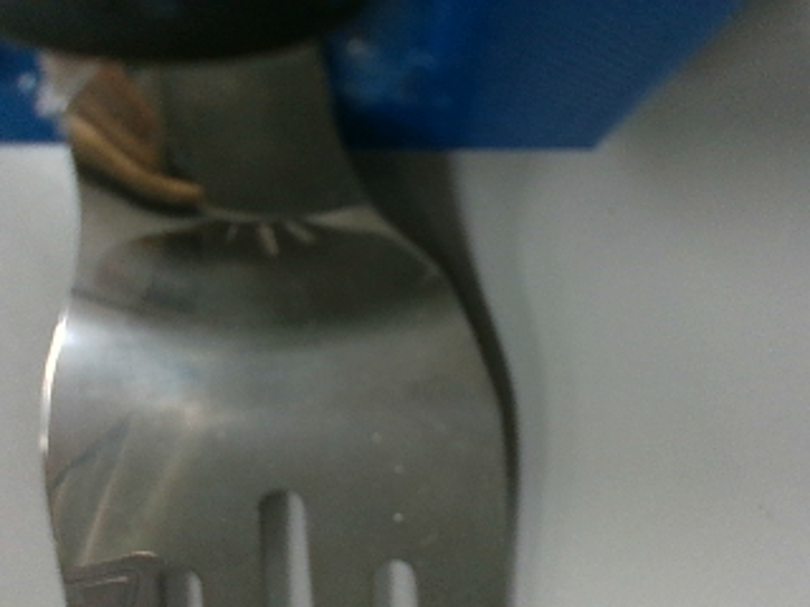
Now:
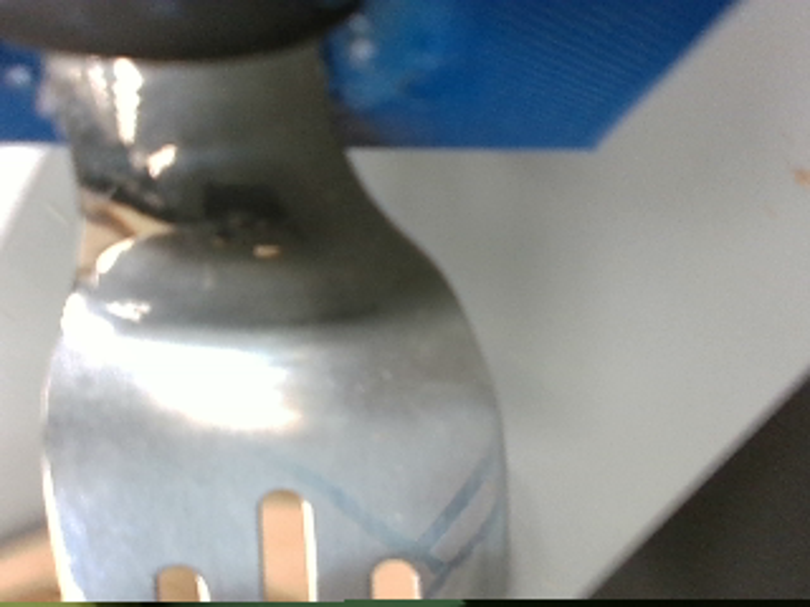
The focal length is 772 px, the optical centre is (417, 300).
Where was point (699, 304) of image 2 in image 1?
[644, 543]
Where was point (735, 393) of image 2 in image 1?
out of view
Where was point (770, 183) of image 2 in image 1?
out of view
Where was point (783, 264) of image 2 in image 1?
out of view
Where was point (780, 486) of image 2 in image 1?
out of view
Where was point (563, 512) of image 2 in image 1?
out of view
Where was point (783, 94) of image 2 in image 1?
out of view
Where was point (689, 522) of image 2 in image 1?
out of view
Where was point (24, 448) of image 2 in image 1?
out of view
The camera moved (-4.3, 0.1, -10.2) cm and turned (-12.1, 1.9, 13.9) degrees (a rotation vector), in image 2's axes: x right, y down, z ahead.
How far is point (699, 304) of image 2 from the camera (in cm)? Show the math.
Match in image 1: (644, 543)
Lens distortion: small
Without the rotation = (644, 543) rotated by (12.1, -1.9, -13.9) degrees = (639, 318)
Parallax in x = 639 - 699 = -60 px
Pixels from centre = 639 - 417 = 222 px
Depth = (focal length × move right - pixels from centre × move ahead) / parallax = (772 × (-4.3) - 222 × (-10.2)) / (-60) = (-3319.6 - (-2264.4)) / (-60) = -1055.2 / (-60) = 17.6 cm
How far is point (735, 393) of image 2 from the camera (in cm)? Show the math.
Match in image 1: out of view, so can't triangulate
Estimated depth ≈ 19.7 cm
